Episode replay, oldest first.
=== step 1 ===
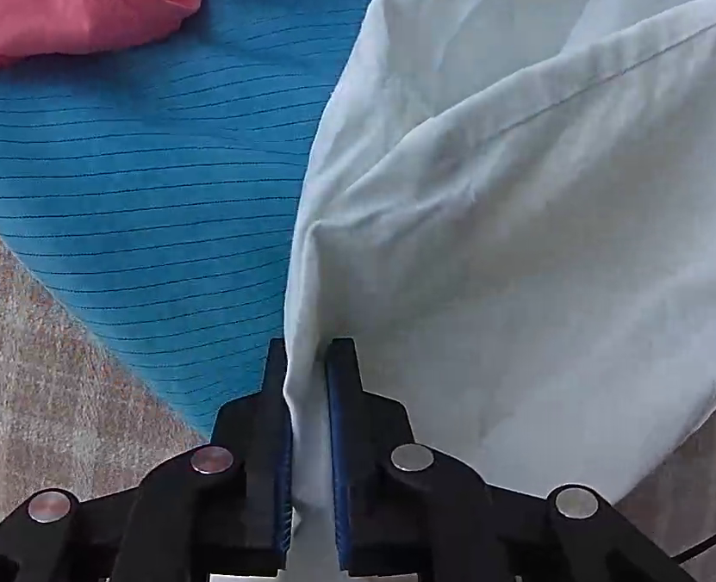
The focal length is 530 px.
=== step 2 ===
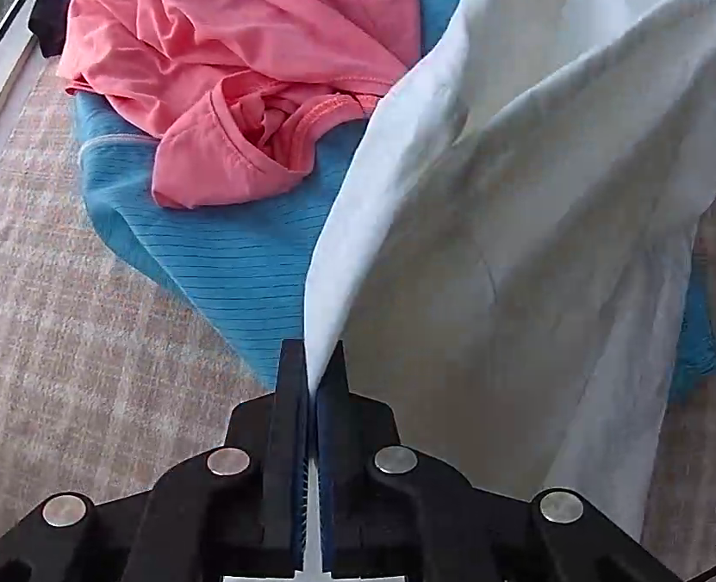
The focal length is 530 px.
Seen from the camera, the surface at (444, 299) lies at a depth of 131 mm.
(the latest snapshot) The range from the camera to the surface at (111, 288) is 331 mm.
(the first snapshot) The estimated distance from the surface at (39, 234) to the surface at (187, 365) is 53 mm.
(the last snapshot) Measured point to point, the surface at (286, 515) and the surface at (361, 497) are 12 mm apart.
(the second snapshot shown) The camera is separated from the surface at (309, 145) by 256 mm.
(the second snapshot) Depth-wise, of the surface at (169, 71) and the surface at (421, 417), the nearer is the surface at (421, 417).
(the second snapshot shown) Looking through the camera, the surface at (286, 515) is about 72 mm away.
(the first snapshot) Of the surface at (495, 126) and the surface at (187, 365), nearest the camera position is the surface at (495, 126).
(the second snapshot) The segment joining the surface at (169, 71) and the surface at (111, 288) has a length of 153 mm.
